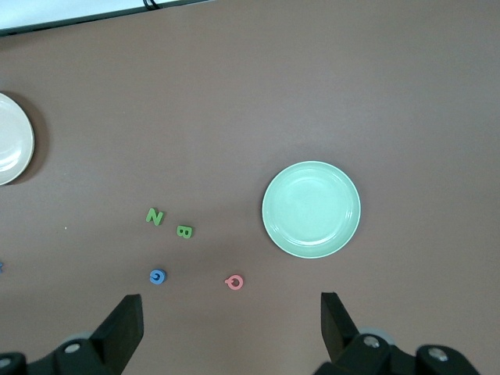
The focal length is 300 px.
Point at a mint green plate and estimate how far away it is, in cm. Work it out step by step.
Position in the image: (311, 205)
Edge pixels: (262, 209), (360, 209)
Span in pixels = 360 - 262 = 98 px
Real span ≈ 19.7 cm
Distance from the camera = focal length · real span / span in pixels = 300 · 19.7 / 98 = 60.3 cm
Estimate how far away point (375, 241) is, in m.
0.636
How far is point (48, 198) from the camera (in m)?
0.652
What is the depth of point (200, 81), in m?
0.624
